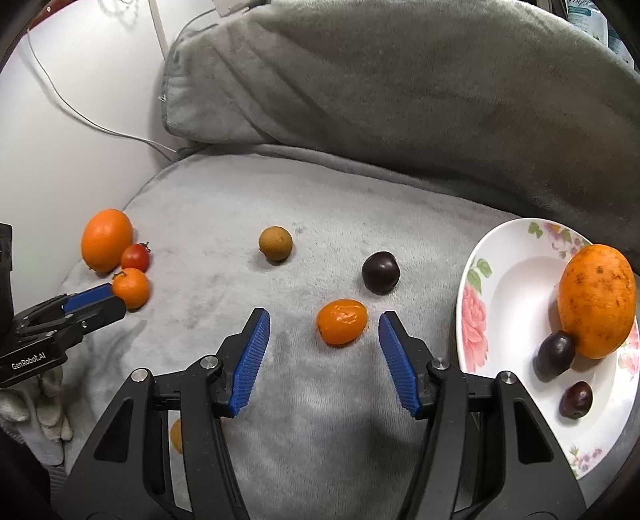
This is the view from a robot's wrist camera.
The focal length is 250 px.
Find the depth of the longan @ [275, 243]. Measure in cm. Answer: It's roughly 16.7 cm from the lens.
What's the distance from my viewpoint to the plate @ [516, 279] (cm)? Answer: Somewhere near 12.4 cm.
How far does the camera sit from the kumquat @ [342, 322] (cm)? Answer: The camera is 12.5 cm from the kumquat @ [342, 322].
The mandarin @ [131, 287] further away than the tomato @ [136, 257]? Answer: No
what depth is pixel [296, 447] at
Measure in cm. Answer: Maybe 9.6 cm.
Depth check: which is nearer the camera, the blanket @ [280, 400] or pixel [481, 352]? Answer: Looks like pixel [481, 352].
